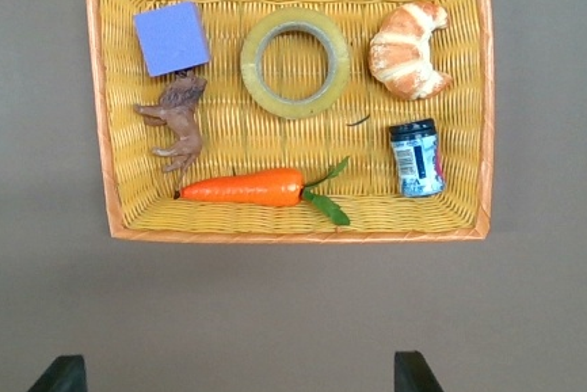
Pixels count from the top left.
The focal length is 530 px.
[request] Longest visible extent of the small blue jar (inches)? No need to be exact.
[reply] Approx. 3 in
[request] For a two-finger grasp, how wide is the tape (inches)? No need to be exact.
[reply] Approx. 4 in
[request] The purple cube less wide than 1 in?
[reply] No
